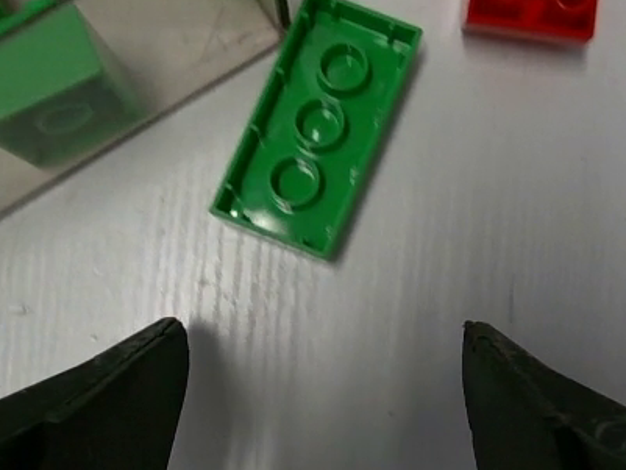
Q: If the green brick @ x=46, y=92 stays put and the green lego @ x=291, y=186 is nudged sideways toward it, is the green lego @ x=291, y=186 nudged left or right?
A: Left.
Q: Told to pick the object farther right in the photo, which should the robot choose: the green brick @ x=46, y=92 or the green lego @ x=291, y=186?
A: The green lego.
